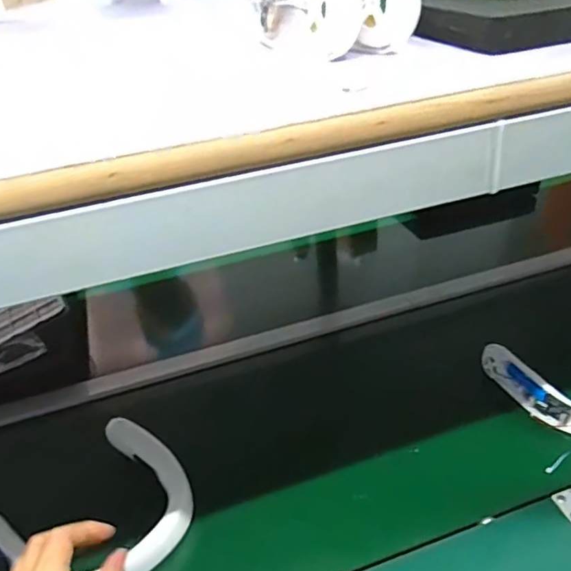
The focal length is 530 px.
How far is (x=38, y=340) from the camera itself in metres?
0.918

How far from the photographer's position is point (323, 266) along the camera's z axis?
144.0 centimetres

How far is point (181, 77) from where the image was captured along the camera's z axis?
0.860m

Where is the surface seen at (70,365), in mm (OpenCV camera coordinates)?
(-354, 138, 901)

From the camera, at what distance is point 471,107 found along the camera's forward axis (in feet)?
0.974

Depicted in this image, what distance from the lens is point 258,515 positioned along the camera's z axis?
60.5 cm

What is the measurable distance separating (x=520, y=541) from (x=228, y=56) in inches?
29.80

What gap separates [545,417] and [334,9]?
22.31 inches

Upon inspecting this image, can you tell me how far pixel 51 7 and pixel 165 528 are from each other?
67.6cm

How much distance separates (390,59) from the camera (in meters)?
0.405

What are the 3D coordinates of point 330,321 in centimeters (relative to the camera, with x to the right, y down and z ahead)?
(8.6, 7.2, 97.8)

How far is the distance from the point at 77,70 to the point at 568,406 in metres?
0.799

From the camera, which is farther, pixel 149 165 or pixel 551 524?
pixel 551 524

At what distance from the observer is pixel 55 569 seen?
0.395 m

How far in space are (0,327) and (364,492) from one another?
0.694m

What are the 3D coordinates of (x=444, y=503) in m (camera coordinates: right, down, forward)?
(0.198, 0.271, 0.615)

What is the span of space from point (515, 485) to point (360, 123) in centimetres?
52.4

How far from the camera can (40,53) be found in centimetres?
77.6

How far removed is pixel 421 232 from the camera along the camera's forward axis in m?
1.366
